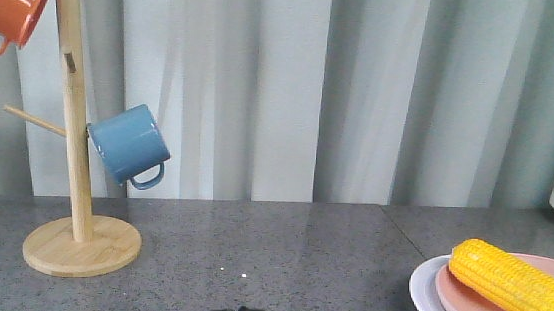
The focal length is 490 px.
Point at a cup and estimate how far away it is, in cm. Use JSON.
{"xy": [128, 140], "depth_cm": 51.0}
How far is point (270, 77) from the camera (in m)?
0.668
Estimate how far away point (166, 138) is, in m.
0.693
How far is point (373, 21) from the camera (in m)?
0.649
